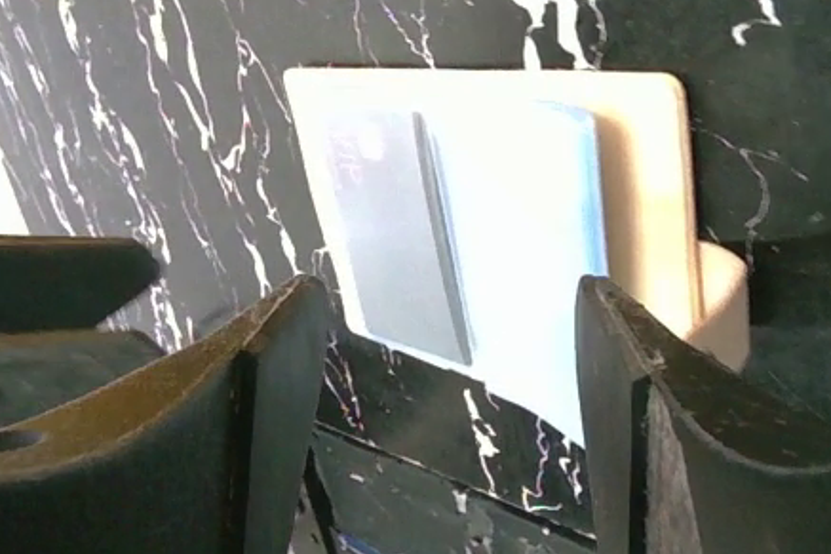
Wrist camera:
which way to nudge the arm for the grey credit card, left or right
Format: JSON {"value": "left"}
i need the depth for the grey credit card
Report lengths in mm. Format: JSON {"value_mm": 261}
